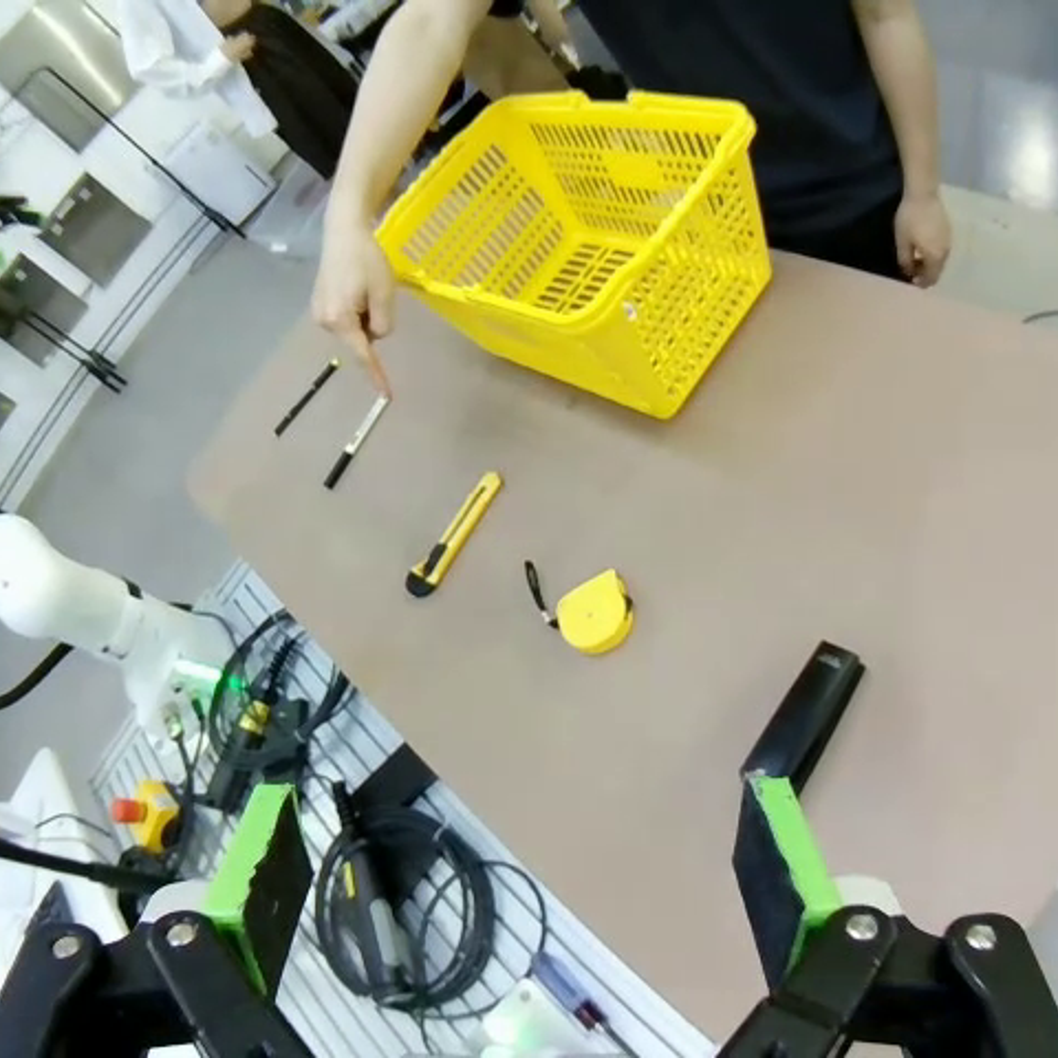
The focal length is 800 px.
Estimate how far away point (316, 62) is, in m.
2.01
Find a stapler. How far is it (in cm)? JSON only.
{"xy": [807, 710], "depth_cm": 49.7}
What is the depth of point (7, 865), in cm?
109.2
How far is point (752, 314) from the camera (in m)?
0.72
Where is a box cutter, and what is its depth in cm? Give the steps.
Position in the image: (455, 536)
Opposite edges: (411, 594), (502, 478)
Span in pixels = √((502 - 411)² + (594 - 478)²) = 147 px
Real span ≈ 14.4 cm
Distance = focal length · real span / span in pixels = 800 · 14.4 / 147 = 78.4 cm
